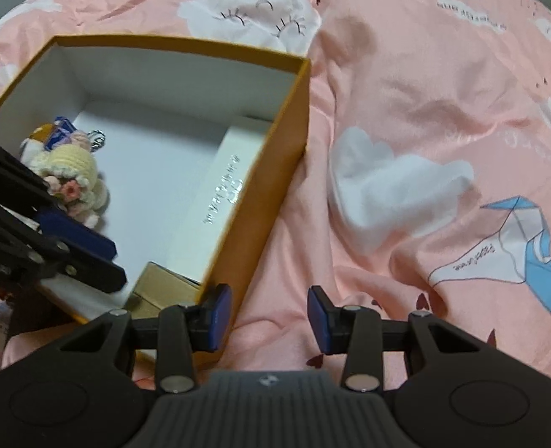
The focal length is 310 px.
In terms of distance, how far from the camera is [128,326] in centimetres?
8.0

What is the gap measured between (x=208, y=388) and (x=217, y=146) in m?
0.272

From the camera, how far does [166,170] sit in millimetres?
295

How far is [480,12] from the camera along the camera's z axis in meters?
0.461

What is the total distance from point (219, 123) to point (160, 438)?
305 mm

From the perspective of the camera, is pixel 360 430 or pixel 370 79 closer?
pixel 360 430

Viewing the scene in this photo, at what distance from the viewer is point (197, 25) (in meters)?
0.357

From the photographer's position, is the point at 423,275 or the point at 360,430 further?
the point at 423,275

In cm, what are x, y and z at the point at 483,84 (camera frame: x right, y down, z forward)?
(23.0, -15.1, 26.7)

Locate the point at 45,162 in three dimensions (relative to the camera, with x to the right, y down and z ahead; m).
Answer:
(-0.204, -0.054, 0.223)

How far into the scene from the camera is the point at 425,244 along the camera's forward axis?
21.3 centimetres

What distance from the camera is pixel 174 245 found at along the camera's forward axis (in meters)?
0.240

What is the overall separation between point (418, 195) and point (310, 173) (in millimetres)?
95

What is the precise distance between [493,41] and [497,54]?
1.89 inches

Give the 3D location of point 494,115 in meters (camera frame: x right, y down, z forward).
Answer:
(0.233, -0.114, 0.261)

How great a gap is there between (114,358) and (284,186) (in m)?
0.205

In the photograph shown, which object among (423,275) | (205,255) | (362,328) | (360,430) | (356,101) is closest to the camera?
(360,430)

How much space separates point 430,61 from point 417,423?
1.032 ft

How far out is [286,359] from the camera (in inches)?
7.84

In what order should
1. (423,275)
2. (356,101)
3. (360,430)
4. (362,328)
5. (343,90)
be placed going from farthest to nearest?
(343,90)
(356,101)
(423,275)
(362,328)
(360,430)

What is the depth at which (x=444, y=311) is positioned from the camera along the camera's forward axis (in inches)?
7.04

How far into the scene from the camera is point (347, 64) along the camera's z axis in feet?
1.016
